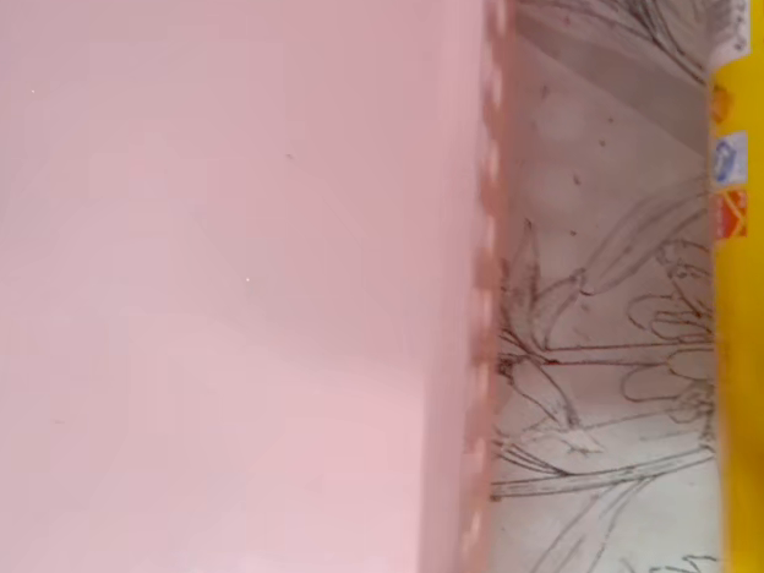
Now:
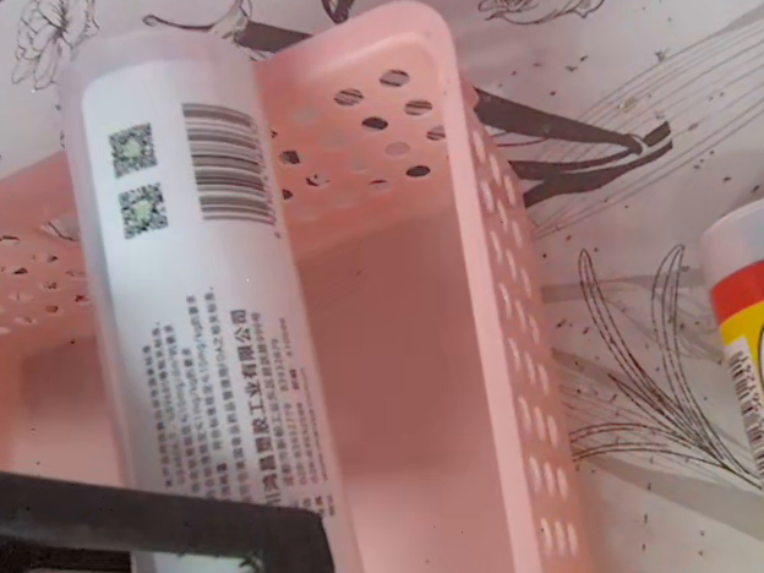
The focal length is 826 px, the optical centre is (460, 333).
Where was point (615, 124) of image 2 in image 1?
out of view
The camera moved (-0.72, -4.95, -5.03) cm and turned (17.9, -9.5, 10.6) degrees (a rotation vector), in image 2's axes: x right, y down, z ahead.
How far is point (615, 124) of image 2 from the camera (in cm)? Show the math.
Same point in image 1: out of view, so can't triangulate
Estimated depth ≈ 27.8 cm
